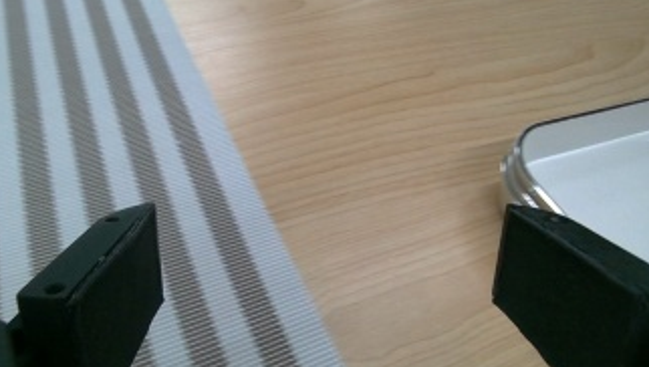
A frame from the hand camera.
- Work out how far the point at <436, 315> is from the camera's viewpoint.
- Approximately 17.1 cm.
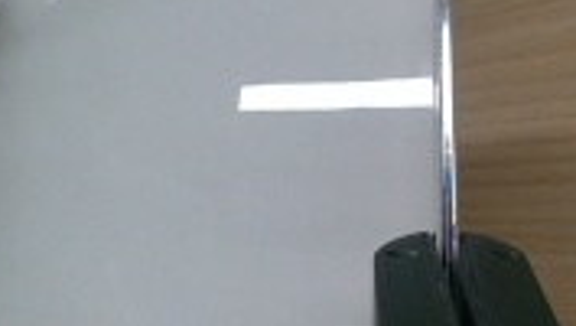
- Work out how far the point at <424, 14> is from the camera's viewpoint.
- Approximately 15.5 cm.
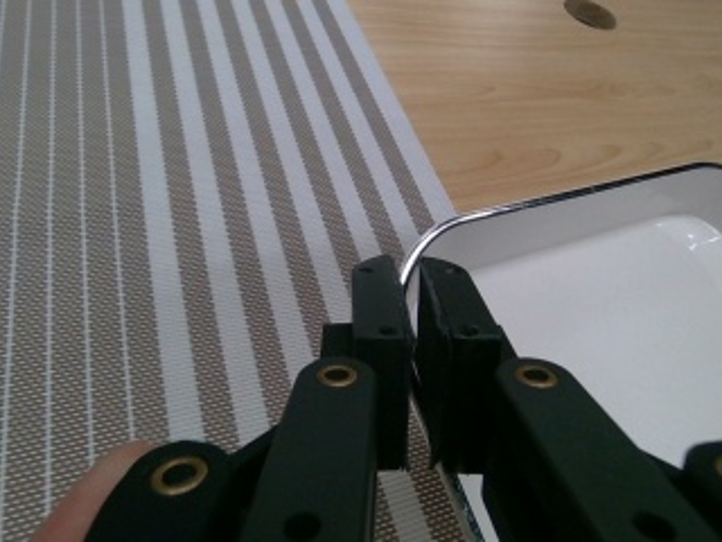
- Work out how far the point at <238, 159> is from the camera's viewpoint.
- Approximately 24.8 cm.
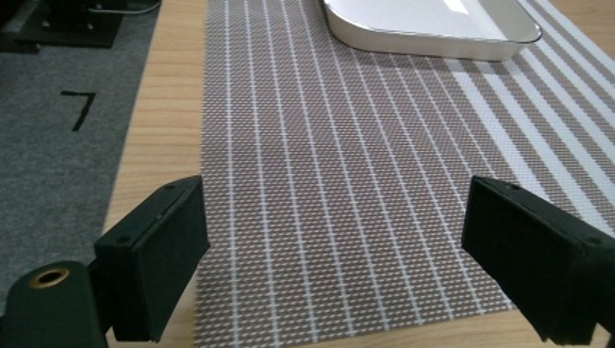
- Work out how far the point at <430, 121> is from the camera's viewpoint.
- Approximately 17.2 cm.
